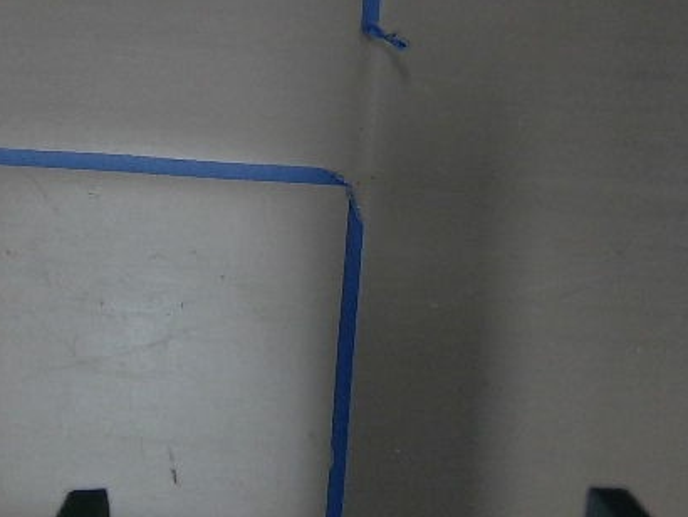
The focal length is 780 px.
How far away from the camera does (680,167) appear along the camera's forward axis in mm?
471

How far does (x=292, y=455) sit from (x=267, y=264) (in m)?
0.123

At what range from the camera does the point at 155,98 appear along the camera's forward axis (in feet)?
1.466

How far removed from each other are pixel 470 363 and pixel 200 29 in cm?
25.8

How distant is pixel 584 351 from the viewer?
1.604 ft

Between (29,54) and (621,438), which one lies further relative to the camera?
(621,438)

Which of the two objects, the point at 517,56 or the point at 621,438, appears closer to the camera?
the point at 517,56

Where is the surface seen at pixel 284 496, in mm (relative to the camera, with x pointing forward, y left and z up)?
(496, 38, -150)

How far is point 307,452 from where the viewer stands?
0.492 m

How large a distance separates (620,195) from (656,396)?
0.128m

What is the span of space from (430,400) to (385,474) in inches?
2.19

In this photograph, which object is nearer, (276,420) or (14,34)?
(14,34)

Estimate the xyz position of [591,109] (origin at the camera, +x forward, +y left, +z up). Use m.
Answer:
(0.461, -0.144, 0.087)

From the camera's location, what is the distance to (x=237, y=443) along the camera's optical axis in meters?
0.489

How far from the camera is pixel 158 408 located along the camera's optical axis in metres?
0.482

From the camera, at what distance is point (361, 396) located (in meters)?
0.487

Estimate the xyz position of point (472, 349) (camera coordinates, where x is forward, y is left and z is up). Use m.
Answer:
(0.485, -0.078, -0.056)

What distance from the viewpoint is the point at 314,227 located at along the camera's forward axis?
466 millimetres

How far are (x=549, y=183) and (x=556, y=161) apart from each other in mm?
13

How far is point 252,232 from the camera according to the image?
0.465 meters

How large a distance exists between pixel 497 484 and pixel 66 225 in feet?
1.020
